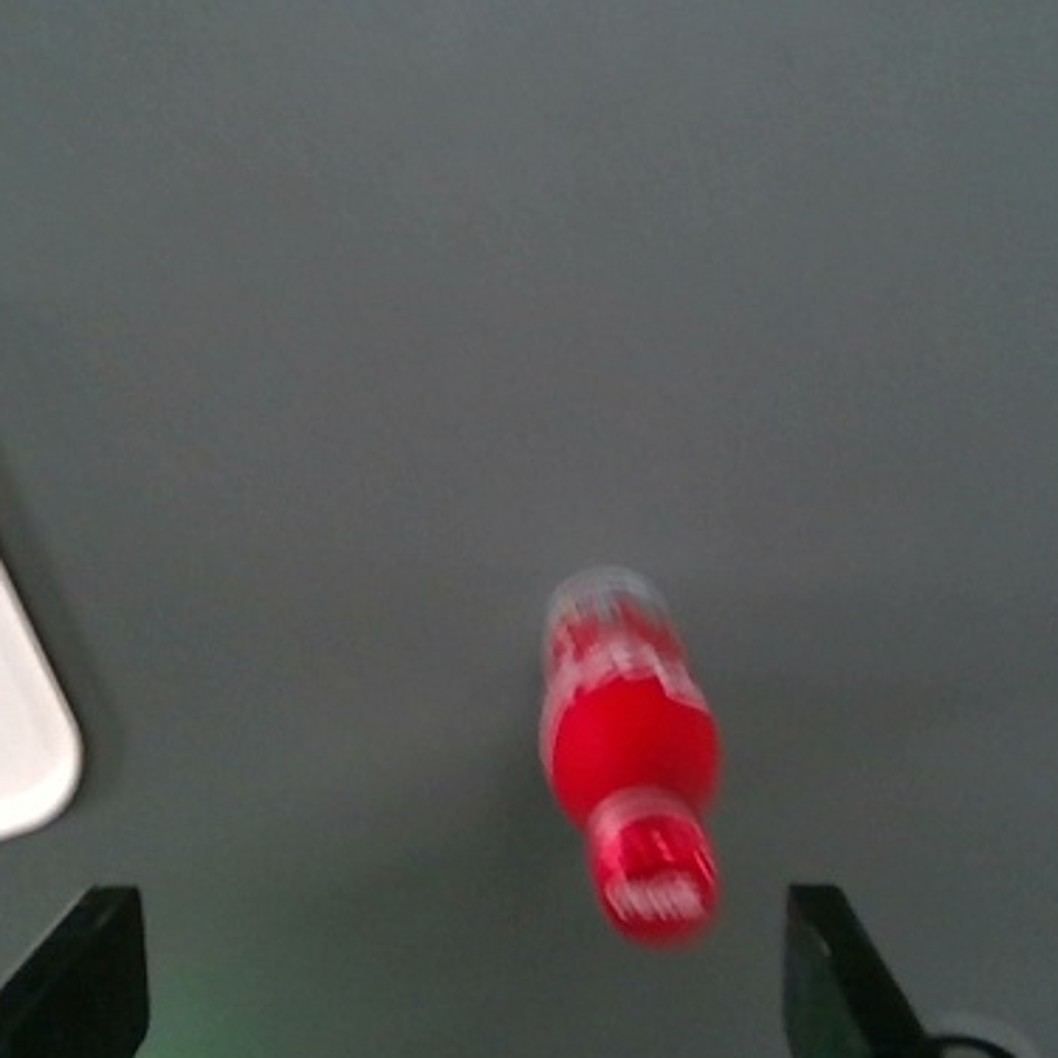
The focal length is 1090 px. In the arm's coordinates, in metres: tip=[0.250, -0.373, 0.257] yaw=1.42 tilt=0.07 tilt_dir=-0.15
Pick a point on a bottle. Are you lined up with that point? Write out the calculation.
Bottle: pixel (630, 749)
Where the gripper would land: (498, 532)
Offset right in the picture ≈ 0.037 m
Offset up in the picture ≈ -0.033 m
Picture right, in the arm's axes = (cos(yaw), sin(yaw)) = (cos(1.42), sin(1.42)) = (0.150, 0.989)
Picture up, in the arm's axes = (-sin(yaw), cos(yaw)) = (-0.989, 0.150)
Move = offset right × picture right + offset up × picture up = 0.037 × (0.150, 0.989) + (-0.033) × (-0.989, 0.150) = (0.038, 0.032) m
New position = tip + move = (0.250, -0.373) + (0.038, 0.032) = (0.288, -0.341) m
Length of the move = √(0.038² + 0.032²) = 0.050 m
Lined up (within 0.02 m)? 0.050 ≥ 0.02, so no
